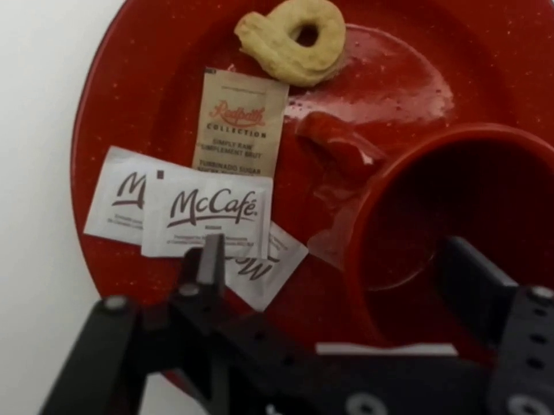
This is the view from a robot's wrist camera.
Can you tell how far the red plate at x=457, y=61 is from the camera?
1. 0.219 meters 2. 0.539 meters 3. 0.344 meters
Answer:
1. 0.219 meters
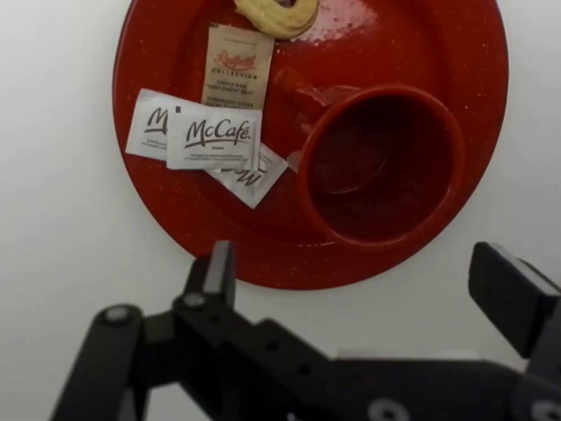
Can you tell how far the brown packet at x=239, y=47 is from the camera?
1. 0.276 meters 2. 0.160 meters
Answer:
1. 0.276 meters
